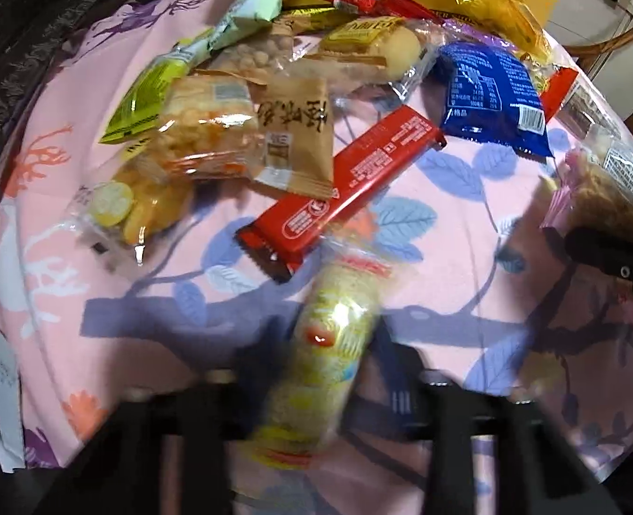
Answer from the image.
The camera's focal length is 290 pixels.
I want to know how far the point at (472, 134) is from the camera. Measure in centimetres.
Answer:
Roughly 15.0 centimetres.
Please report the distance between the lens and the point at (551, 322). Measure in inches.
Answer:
Estimated at 4.7 inches.
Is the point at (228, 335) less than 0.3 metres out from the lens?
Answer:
Yes
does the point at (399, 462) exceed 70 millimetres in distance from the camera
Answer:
Yes
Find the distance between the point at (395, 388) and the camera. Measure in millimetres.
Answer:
I'd say 82 millimetres.
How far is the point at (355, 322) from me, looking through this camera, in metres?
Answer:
Looks like 0.104 metres.
